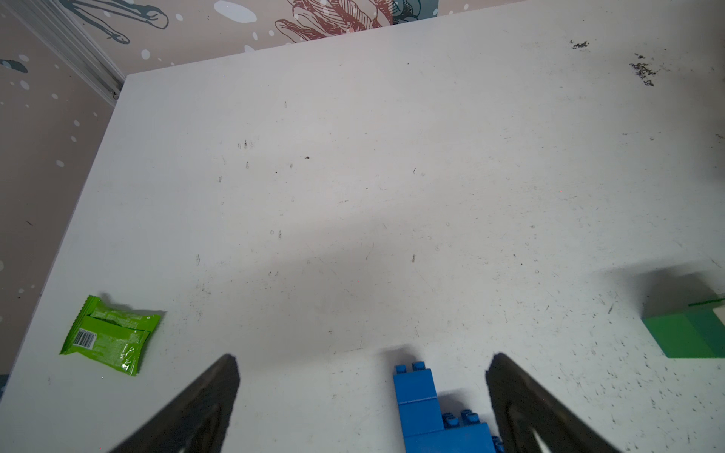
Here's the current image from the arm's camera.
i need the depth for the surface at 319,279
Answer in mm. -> 277
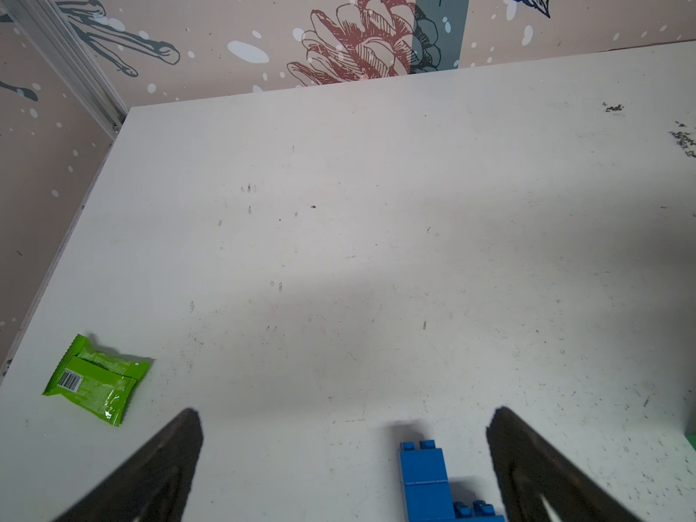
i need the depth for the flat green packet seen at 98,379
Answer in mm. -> 272
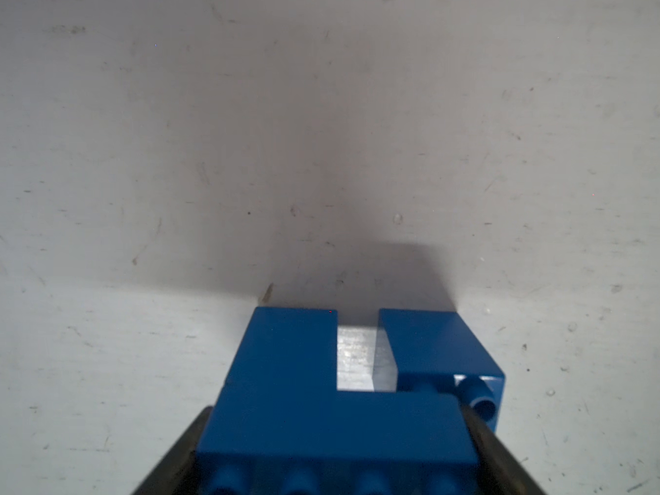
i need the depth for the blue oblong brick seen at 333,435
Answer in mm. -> 71
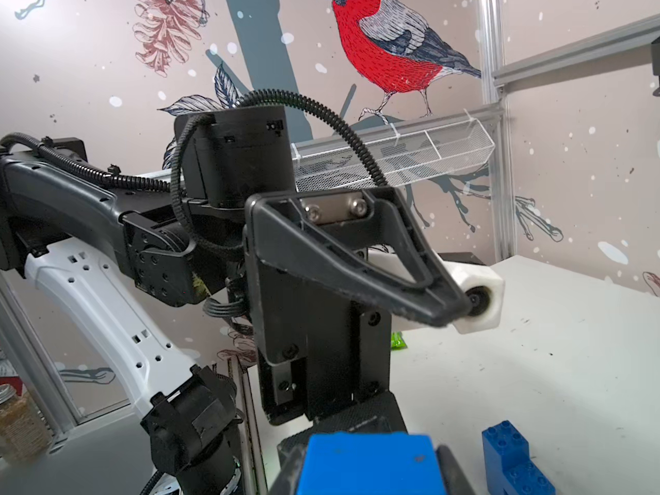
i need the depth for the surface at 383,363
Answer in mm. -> 190
